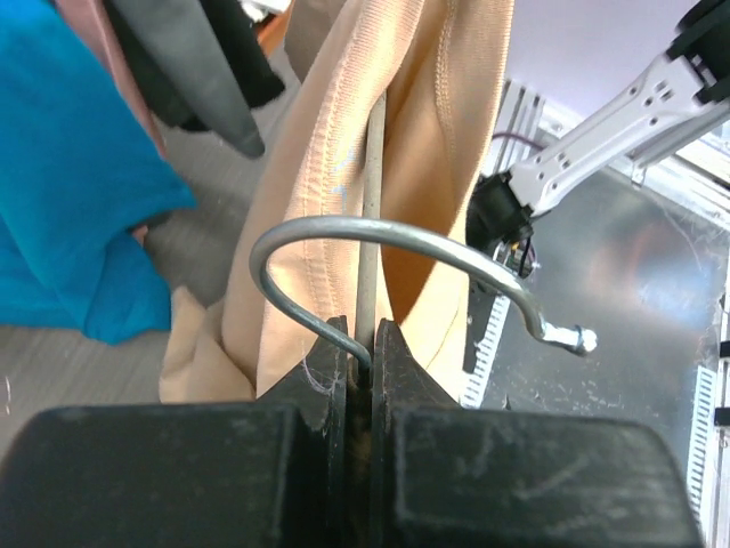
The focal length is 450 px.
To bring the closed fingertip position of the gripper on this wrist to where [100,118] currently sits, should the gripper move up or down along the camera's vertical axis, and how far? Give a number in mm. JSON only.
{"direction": "up", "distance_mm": 103}

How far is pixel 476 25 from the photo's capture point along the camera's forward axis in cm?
15.0

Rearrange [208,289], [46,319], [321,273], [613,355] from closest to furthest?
[321,273] → [46,319] → [208,289] → [613,355]

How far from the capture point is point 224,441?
33 millimetres

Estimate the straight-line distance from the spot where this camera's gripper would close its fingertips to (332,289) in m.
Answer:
0.016

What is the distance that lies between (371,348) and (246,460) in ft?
0.265

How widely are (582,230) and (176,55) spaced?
0.658 meters

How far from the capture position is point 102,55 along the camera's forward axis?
260 mm

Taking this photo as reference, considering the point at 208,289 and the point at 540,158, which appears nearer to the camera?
the point at 540,158

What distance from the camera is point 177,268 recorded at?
548mm

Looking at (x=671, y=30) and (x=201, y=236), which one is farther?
(x=671, y=30)

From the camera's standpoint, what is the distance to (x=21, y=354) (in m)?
0.480

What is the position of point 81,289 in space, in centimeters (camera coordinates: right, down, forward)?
(-30.0, 1.4, 46.8)

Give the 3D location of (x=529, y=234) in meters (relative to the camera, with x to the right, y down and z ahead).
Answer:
(0.200, -0.050, 0.543)

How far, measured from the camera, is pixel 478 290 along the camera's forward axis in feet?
2.106

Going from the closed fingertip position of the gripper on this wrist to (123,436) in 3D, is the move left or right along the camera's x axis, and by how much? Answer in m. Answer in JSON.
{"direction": "left", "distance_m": 0.016}

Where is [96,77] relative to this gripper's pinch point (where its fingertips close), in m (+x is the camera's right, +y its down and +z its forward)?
(-0.132, -0.116, 0.071)

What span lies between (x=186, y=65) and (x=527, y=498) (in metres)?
0.309

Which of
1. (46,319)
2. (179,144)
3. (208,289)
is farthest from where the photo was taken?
(179,144)

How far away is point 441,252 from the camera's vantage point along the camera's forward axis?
0.089 metres

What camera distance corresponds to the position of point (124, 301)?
484 millimetres

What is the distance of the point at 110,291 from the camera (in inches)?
18.95

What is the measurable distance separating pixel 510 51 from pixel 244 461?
0.833 meters

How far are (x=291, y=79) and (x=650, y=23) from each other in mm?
514

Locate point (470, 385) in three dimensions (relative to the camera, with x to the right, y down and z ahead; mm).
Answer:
(141, 147, 598)

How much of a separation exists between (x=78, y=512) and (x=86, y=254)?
363 mm
